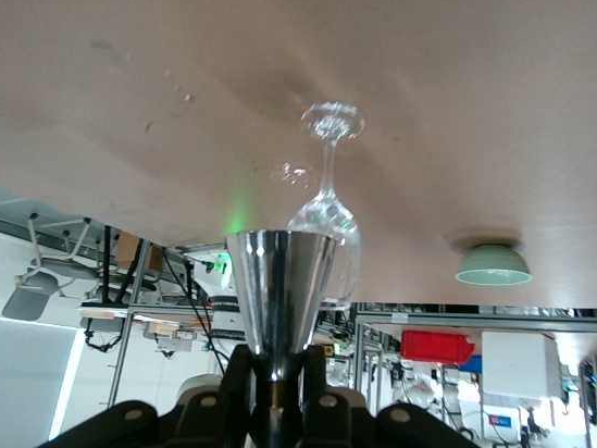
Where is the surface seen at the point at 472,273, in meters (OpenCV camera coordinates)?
(0.352, 0.100, 0.844)

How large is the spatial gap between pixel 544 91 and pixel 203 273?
0.839 meters

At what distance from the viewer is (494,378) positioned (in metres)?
1.935

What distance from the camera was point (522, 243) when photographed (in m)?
0.774

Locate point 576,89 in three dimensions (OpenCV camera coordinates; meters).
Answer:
(0.246, -0.119, 0.366)

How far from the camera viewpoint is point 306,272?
0.139 m

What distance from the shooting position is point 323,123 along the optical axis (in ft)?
1.503

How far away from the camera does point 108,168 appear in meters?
0.628

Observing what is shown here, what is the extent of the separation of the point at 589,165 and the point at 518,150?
9.6cm

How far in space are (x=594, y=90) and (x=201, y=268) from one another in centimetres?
87.3

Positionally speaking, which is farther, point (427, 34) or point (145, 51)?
point (145, 51)

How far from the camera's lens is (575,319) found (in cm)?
175.6

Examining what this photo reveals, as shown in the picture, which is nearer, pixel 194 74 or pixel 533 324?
pixel 194 74

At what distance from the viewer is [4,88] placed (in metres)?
0.453

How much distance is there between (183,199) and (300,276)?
622 millimetres

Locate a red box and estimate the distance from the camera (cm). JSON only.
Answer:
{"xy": [438, 346], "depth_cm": 229.6}

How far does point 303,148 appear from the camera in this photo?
51.7 cm

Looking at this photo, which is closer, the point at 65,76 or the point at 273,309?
the point at 273,309
